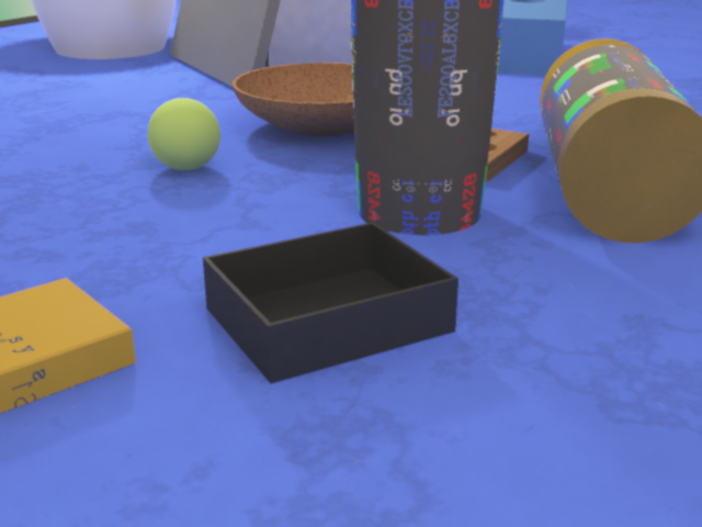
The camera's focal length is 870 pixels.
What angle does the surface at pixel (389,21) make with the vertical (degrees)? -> Approximately 1 deg.
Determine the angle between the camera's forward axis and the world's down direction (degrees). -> Approximately 65 deg.
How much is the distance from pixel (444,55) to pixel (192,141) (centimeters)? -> Approximately 16.1 centimeters.
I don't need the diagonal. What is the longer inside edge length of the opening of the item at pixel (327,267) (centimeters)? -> Approximately 7.1 centimeters.
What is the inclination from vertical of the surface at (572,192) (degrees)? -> Approximately 0 deg.
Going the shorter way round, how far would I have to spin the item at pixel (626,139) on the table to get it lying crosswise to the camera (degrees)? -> Approximately 83 deg.
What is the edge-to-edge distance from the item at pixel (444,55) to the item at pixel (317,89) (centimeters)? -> Approximately 7.2 centimeters.
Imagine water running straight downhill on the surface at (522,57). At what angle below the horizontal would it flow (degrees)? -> Approximately 90 deg.
